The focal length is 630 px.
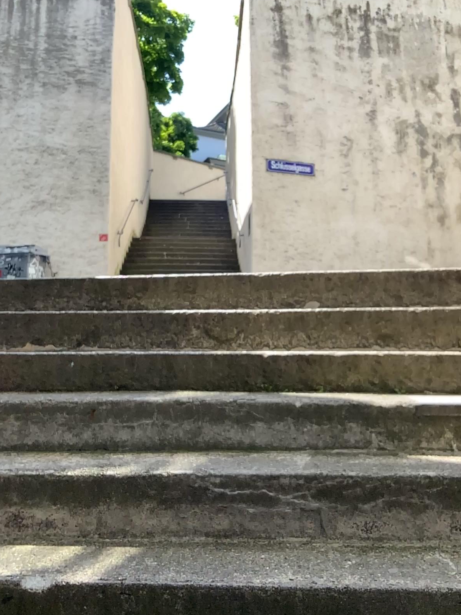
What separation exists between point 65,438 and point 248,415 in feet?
1.89

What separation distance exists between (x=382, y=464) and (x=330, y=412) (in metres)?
0.30

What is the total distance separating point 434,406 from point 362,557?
0.61 metres

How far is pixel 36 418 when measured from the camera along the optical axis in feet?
6.64

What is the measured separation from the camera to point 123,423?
198 centimetres

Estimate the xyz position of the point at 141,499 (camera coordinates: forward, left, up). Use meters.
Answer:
(1.67, 0.24, -0.51)

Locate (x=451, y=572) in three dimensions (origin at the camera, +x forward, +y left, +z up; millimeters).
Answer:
(1364, -488, -583)

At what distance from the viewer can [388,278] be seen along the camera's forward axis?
270 cm

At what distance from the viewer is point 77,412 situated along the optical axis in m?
2.01

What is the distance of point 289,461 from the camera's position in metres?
1.75

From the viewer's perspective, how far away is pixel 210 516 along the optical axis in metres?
1.63

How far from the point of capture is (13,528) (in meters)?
1.66

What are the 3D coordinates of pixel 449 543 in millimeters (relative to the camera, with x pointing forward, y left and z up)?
(1516, -535, -577)

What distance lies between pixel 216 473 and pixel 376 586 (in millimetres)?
509

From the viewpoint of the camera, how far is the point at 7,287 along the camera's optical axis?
2.90 meters

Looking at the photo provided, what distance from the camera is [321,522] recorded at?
160cm
